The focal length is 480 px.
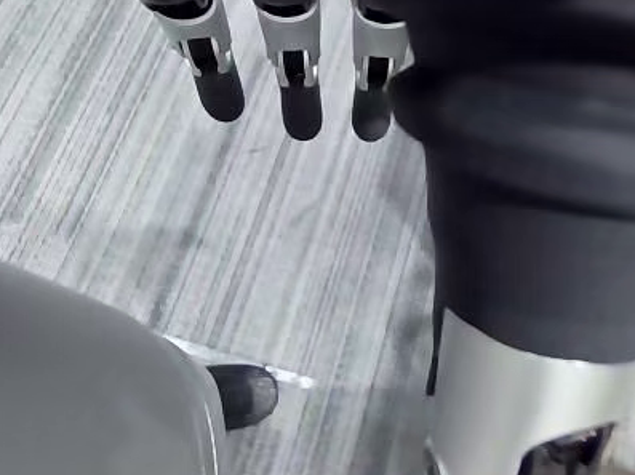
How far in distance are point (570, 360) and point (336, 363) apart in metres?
0.540

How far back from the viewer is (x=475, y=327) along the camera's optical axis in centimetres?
7.1

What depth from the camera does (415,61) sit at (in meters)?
0.063

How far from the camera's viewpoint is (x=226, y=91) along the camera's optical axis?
0.172 m

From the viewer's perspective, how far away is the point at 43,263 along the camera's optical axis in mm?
582

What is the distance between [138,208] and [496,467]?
575 millimetres

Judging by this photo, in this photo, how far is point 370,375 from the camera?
59.2 centimetres

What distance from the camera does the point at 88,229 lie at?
0.593 meters

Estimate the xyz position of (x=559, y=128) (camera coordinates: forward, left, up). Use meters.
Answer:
(0.049, -0.026, 0.012)

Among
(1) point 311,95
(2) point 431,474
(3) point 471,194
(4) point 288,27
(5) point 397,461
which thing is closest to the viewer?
(3) point 471,194

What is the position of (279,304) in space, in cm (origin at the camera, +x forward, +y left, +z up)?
(59.7, 4.4, -7.9)

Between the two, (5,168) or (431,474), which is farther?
(5,168)

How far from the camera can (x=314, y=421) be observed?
57.6cm

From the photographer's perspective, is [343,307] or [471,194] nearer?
[471,194]

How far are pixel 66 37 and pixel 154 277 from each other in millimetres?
318

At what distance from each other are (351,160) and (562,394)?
0.587 metres

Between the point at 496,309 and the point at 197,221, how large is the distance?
0.565 meters

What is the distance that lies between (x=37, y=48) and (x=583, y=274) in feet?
2.340

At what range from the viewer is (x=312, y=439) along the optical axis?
1.879ft

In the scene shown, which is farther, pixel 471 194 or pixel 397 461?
pixel 397 461

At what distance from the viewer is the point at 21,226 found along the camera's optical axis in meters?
0.588

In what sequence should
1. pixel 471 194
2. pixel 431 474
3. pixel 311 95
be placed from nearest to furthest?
1. pixel 471 194
2. pixel 431 474
3. pixel 311 95

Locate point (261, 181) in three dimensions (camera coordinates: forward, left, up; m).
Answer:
(0.625, 0.069, 0.072)
